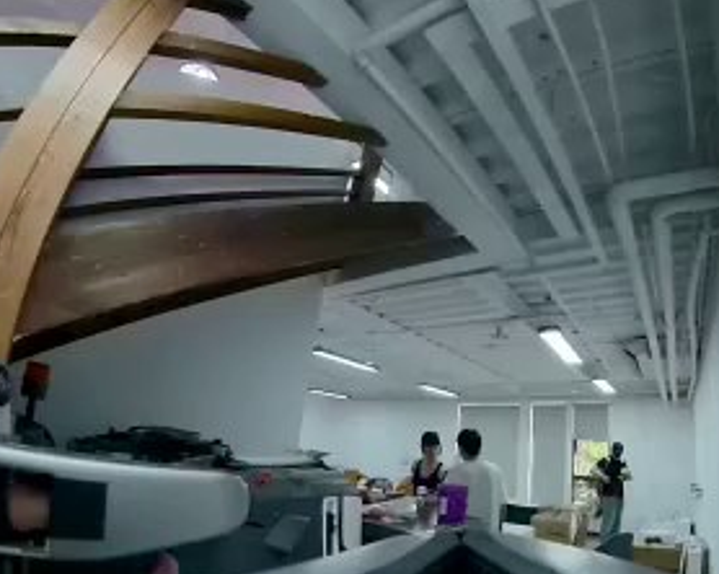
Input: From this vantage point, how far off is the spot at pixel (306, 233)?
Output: 51.7in or so.
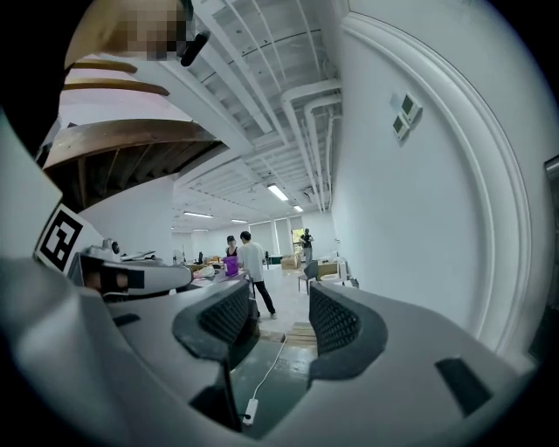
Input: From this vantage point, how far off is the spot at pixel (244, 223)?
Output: 179.7in or so.
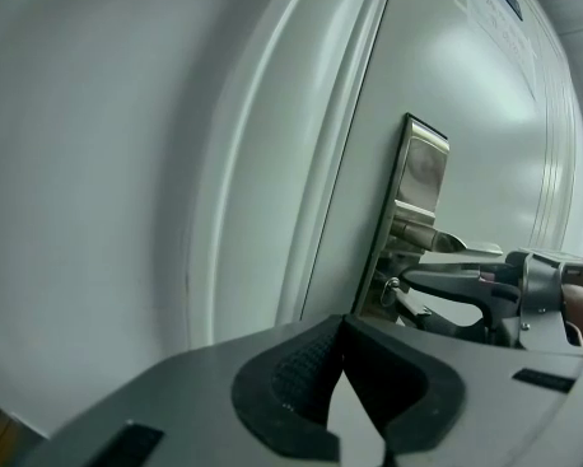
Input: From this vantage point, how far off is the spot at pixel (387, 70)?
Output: 5.8in or so.
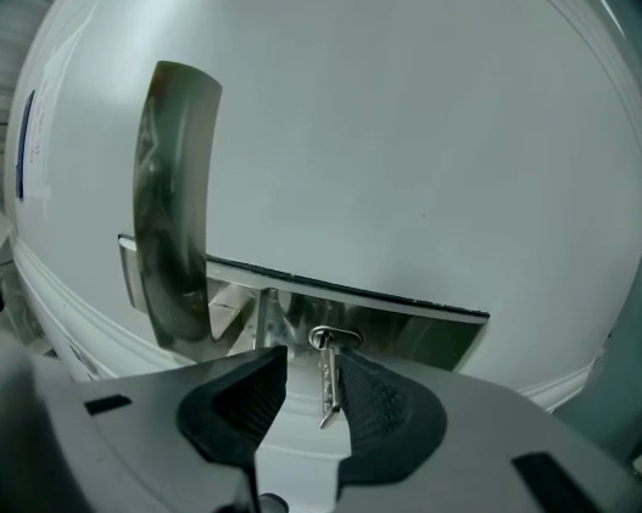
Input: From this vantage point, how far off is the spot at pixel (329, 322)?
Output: 5.2in or so.
